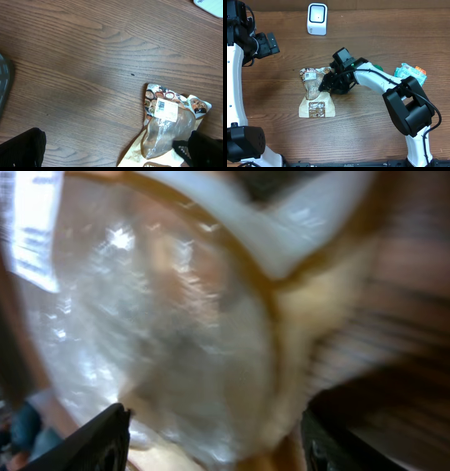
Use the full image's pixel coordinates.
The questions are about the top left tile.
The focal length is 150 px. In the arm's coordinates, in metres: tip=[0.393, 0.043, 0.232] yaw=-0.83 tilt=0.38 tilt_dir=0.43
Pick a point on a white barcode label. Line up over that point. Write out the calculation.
White barcode label: at (167, 107)
Spot straight below the gripper: (102, 88)
Gap right in the picture ≈ 0.146 m
Gap up in the picture ≈ -0.044 m
Picture right, in the arm's axes = (cos(yaw), sin(yaw)) = (cos(-0.83), sin(-0.83)) = (0.675, -0.738)
Picture up, in the arm's axes = (-sin(yaw), cos(yaw)) = (0.738, 0.675)
Move = gap right × picture right + gap up × picture up = 0.146 × (0.675, -0.738) + (-0.044) × (0.738, 0.675) = (0.066, -0.137) m
New position = tip + move = (0.393, 0.043) + (0.066, -0.137) = (0.459, -0.094) m
Length of the move = √(0.066² + (-0.137)²) = 0.152 m
Already lined up (within 0.02 m)? 0.152 ≥ 0.02, so no
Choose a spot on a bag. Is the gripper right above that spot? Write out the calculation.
Bag: at (166, 125)
Spot straight below the gripper: (102, 88)
Gap right in the picture ≈ 0.146 m
Gap up in the picture ≈ -0.085 m
Picture right, in the arm's axes = (cos(yaw), sin(yaw)) = (cos(-0.83), sin(-0.83)) = (0.675, -0.738)
Picture up, in the arm's axes = (-sin(yaw), cos(yaw)) = (0.738, 0.675)
Move = gap right × picture right + gap up × picture up = 0.146 × (0.675, -0.738) + (-0.085) × (0.738, 0.675) = (0.036, -0.165) m
New position = tip + move = (0.393, 0.043) + (0.036, -0.165) = (0.429, -0.122) m
Length of the move = √(0.036² + (-0.165)²) = 0.169 m
Lined up (within 0.02 m)? 0.169 ≥ 0.02, so no
